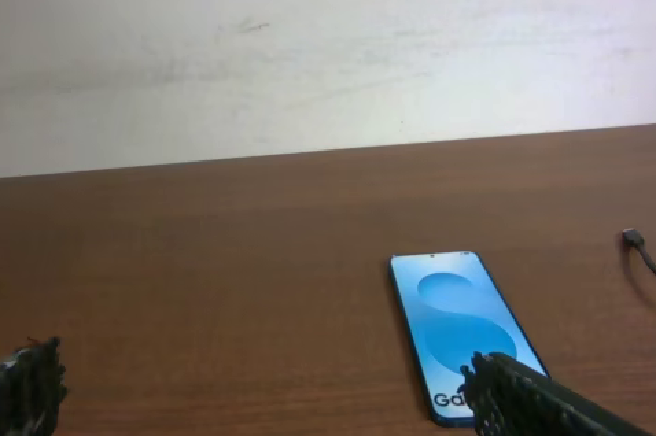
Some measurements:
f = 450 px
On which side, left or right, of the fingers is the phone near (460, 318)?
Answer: right
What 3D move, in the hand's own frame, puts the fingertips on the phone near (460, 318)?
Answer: right 13.4 cm; down 13.6 cm; forward 18.3 cm
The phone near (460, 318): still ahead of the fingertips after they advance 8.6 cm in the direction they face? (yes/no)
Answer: yes
